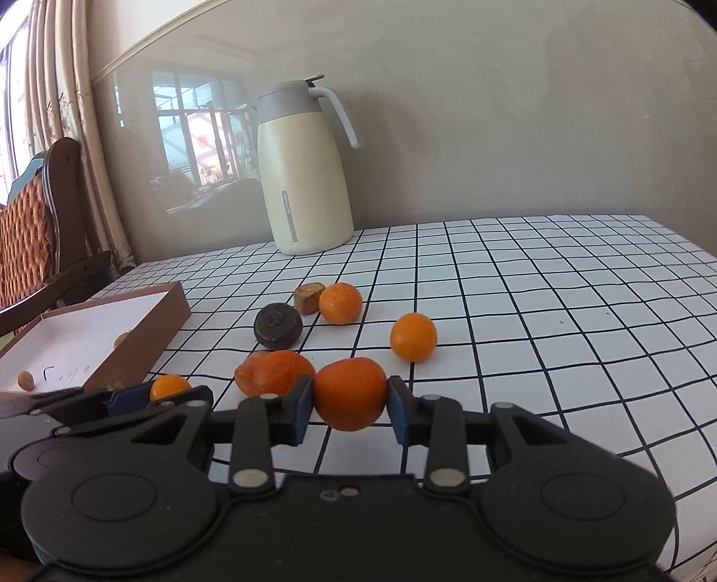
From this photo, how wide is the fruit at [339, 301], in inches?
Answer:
1.5 inches.
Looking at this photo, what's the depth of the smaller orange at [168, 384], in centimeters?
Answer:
18.6 centimeters.
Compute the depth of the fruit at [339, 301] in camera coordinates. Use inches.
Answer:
11.5 inches.
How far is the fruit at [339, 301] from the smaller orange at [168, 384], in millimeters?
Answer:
159 millimeters.
